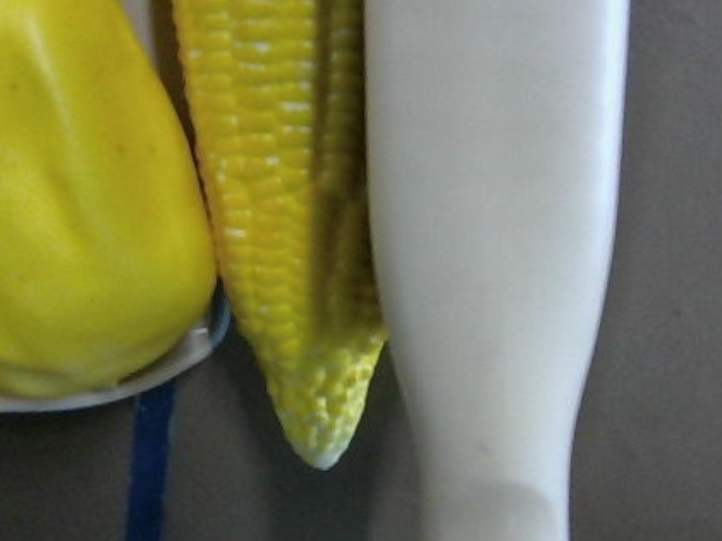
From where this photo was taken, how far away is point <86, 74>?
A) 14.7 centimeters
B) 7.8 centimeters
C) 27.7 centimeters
A)
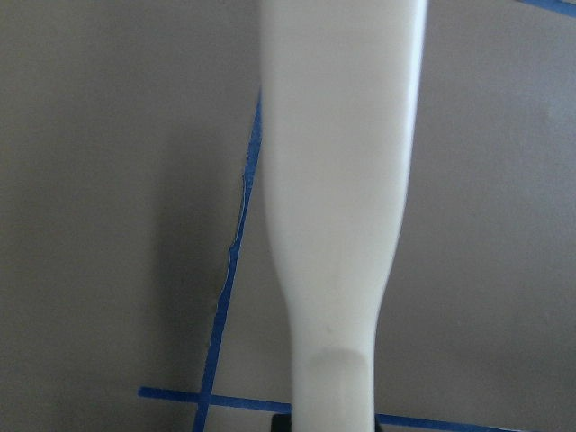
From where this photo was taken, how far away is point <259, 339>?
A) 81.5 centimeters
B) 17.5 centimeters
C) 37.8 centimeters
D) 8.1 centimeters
C)
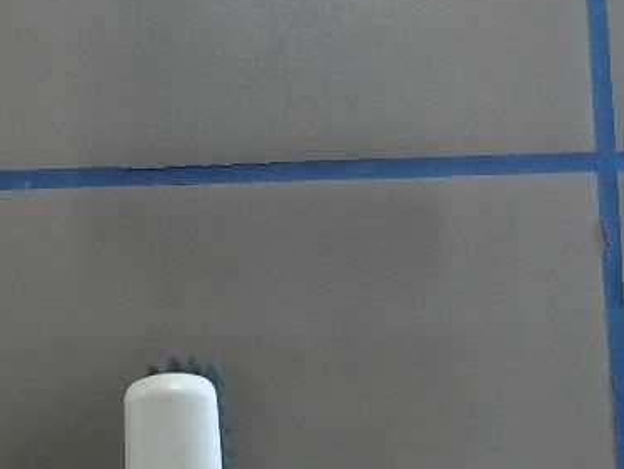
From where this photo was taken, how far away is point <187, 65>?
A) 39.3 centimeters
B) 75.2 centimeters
A)
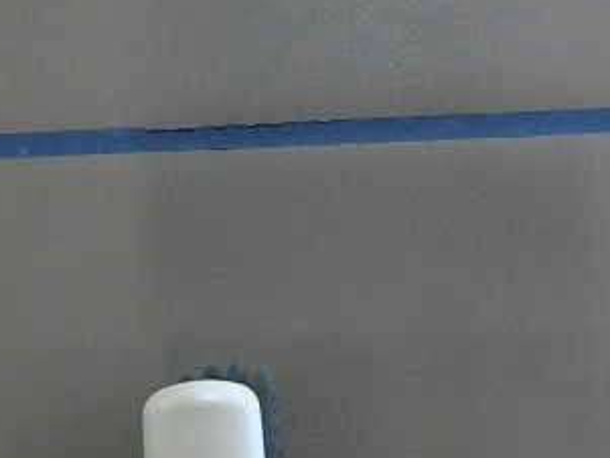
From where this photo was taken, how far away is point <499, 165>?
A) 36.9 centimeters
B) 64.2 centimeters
A)
